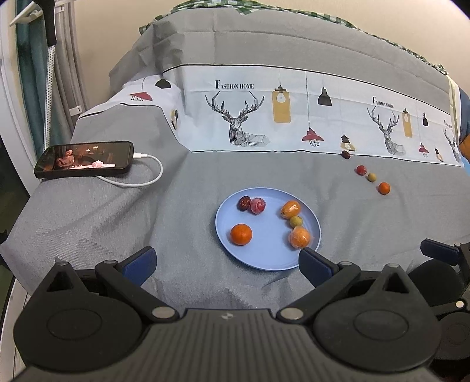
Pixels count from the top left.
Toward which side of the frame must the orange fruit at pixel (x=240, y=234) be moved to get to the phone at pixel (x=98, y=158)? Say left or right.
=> Left.
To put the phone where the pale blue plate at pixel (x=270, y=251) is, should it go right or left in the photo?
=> Right.
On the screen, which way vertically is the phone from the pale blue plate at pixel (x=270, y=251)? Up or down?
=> Up.
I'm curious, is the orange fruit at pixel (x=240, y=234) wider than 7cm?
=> No.
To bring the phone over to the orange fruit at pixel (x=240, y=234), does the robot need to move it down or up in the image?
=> Down.
